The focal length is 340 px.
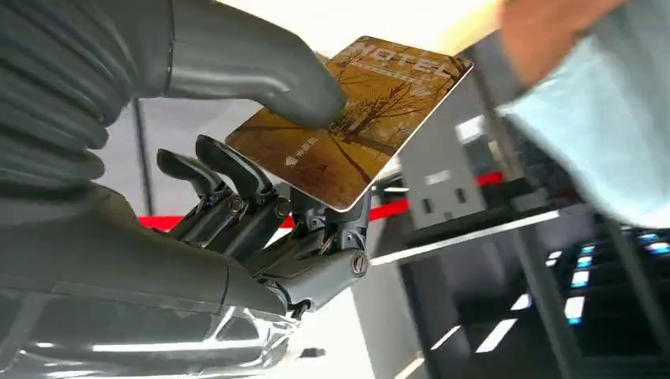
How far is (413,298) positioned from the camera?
12.155 ft

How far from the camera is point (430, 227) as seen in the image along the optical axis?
1.000 m

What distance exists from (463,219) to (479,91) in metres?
0.654

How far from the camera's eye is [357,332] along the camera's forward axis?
2964 mm

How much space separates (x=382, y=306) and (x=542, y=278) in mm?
1413

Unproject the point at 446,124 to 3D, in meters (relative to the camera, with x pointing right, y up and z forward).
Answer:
(0.343, 0.209, 1.051)

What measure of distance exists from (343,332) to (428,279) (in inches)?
47.88

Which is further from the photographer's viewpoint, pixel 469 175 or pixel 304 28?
pixel 469 175

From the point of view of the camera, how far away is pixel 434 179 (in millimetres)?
1034

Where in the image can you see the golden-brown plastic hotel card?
(351, 118)

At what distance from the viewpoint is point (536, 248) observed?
113.03 inches

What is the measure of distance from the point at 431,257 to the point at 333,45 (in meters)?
3.600

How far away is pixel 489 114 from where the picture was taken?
130.5cm

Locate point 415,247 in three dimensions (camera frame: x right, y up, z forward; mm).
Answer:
(235, -164, 1009)

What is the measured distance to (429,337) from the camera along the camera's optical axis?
11.780 feet

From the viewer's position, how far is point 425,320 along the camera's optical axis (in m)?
3.650
